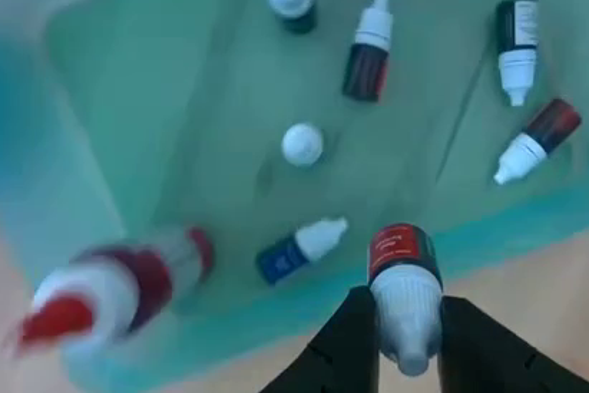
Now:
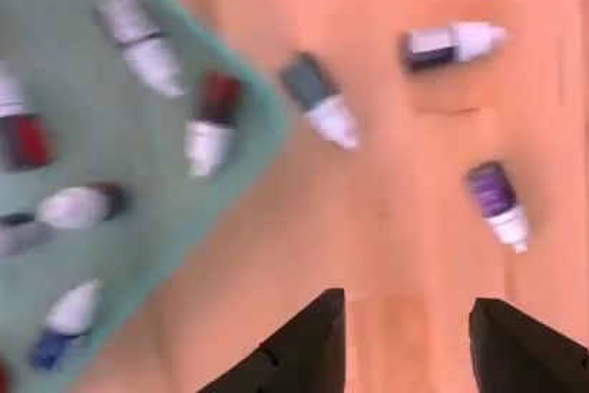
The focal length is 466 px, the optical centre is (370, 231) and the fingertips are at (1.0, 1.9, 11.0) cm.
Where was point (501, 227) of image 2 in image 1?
out of view
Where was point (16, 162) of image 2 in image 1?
[353, 88]
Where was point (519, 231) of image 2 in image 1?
out of view
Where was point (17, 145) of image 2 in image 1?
[364, 74]
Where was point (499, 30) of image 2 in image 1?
out of view
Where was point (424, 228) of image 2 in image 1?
out of view
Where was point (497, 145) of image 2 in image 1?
out of view
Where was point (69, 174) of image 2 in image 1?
[376, 117]
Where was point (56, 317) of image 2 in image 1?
[303, 238]
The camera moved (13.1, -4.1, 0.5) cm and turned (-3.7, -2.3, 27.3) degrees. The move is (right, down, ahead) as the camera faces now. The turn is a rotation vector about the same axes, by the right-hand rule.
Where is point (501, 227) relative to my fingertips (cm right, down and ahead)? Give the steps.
Match in image 1: out of view, so can't triangulate
Depth ≈ 23.4 cm
Right of the camera = (x - centre x) * depth / focal length = (501 - 370) * 23.4 / 466 = 6.6 cm
Down from the camera = (y - centre y) * depth / focal length = (227 - 231) * 23.4 / 466 = -0.2 cm
From the fingertips = (right, down, depth) - fingertips = (6.6, -0.2, 23.4) - (1.0, 1.9, 11.0) = (5.6, -2.1, 12.4) cm
Would the fingertips close on that exact spot? no
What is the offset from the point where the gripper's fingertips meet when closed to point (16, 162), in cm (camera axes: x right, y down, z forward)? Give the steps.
Match in image 1: (353, 88)
Lens distortion: small
Without the rotation = (353, 88) rotated by (3.7, 2.3, -27.3) degrees = (299, 76)
Shift in x = 299 - 16 = 283 px
Pixels from centre = 299 - 370 = -71 px
Depth = (focal length * move right - pixels from centre * move ahead) / shift = (466 * 13.1 - (-71) * 0.5) / 283 = (6104.6 - (-35.5)) / 283 = 6140.1 / 283 = 21.7 cm
Right of the camera ≈ -16.7 cm
Down from the camera ≈ -3.2 cm
From the fingertips = (right, down, depth) - fingertips = (-16.7, -3.2, 21.7) - (1.0, 1.9, 11.0) = (-17.7, -5.1, 10.7) cm
Would the fingertips close on that exact spot? no
